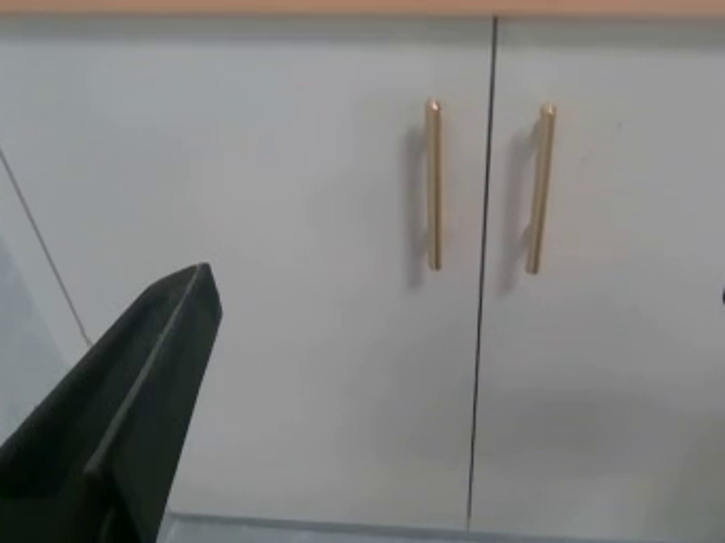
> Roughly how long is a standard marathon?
About 42 kilometres
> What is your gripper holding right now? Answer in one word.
Nothing
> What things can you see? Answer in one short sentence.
I can see two pale cabinet doors with gold-coloured handles, a wood-coloured edge above them, and part of my dark gripper.
> Please give distance of the cabinet doors located at x=478, y=193 from the spot at pixel x=322, y=533.
Measured point to point, the cabinet doors located at x=478, y=193 and the spot at pixel x=322, y=533 are 63.5 cm apart.
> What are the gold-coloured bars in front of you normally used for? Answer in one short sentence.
They are handles for pulling the doors open.
